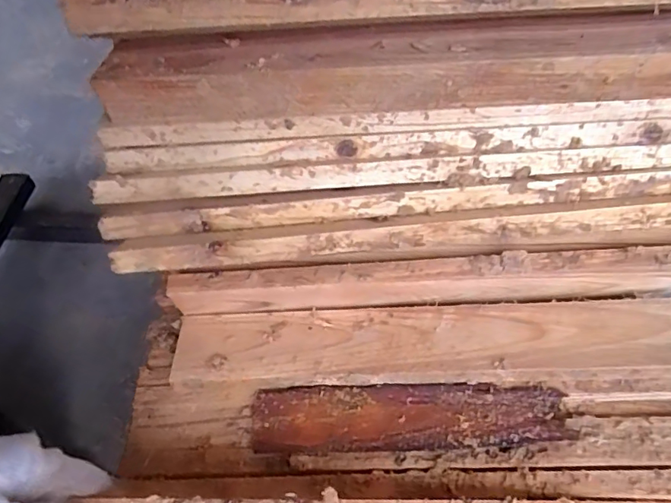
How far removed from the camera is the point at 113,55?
417mm

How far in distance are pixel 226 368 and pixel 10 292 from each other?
79.9 cm

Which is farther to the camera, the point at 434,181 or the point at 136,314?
the point at 136,314

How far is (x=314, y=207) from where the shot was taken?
1.339 ft

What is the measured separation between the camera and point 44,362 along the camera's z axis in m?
0.95

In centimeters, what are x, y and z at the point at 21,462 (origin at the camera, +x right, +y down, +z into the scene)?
(-18.5, 12.4, 30.0)

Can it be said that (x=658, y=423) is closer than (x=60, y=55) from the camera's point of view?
Yes

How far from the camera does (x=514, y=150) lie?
0.40 meters

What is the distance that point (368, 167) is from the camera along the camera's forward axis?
403mm

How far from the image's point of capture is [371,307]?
1.571 feet

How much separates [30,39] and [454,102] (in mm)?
1676

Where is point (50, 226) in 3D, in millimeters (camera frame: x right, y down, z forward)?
(-622, -54, 1113)

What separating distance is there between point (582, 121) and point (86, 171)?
3.804ft

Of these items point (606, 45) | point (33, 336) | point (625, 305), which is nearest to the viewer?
point (606, 45)

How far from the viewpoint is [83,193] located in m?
1.20

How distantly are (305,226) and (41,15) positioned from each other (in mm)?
1759

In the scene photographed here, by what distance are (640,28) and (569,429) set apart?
1.027 ft

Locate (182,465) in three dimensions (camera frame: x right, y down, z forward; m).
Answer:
(-0.125, 0.175, 0.415)

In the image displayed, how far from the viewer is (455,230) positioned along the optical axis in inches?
15.31

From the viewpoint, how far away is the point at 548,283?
1.477 feet

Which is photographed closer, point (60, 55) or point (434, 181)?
point (434, 181)

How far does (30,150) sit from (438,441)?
4.227 ft

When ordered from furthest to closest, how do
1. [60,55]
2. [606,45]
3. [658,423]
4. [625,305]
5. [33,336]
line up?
[60,55], [33,336], [625,305], [658,423], [606,45]
